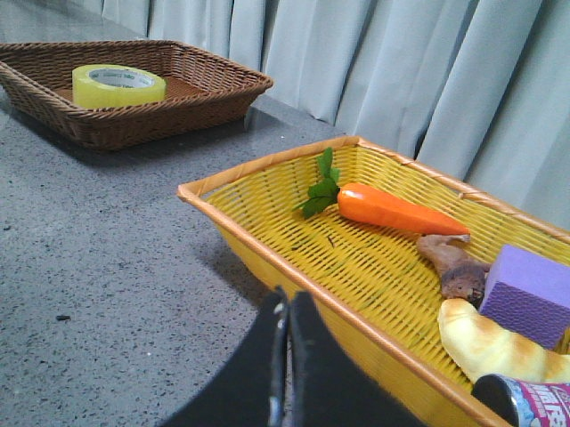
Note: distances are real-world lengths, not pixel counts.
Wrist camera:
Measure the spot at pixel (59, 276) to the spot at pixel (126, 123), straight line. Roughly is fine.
Approximately 8 in.
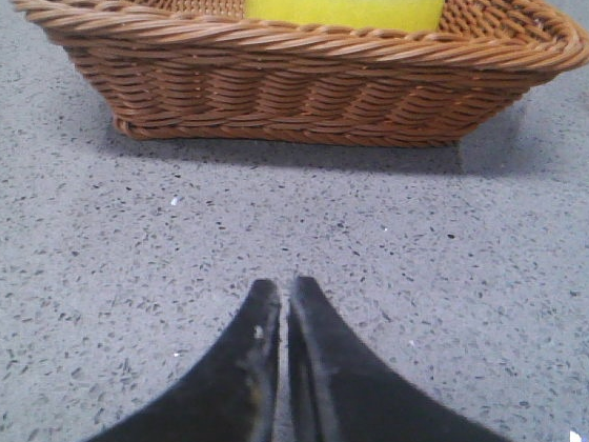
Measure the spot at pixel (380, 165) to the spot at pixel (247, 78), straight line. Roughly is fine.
Approximately 3 in.
